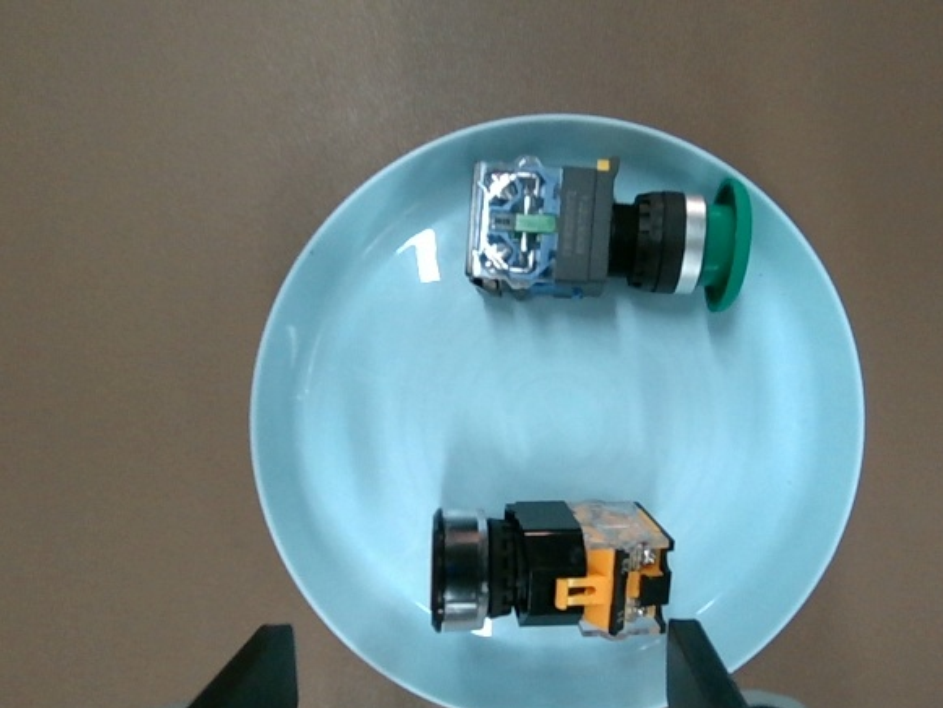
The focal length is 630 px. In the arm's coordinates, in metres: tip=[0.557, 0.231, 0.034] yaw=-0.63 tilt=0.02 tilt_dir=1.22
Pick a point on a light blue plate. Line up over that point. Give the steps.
Light blue plate: pixel (413, 393)
Where the gripper would land: (486, 624)
Gap right in the picture ≈ -0.024 m
Gap up in the picture ≈ 0.060 m
Picture right, in the arm's axes = (cos(yaw), sin(yaw)) = (cos(-0.63), sin(-0.63)) = (0.808, -0.589)
Picture up, in the arm's axes = (-sin(yaw), cos(yaw)) = (0.589, 0.808)
Move = gap right × picture right + gap up × picture up = -0.024 × (0.808, -0.589) + 0.060 × (0.589, 0.808) = (0.016, 0.063) m
Target = tip + move = (0.557, 0.231) + (0.016, 0.063) = (0.573, 0.294) m
Distance to move = √(0.016² + 0.063²) = 0.065 m
Lined up before the move (within 0.02 m)? 0.065 ≥ 0.02, so no
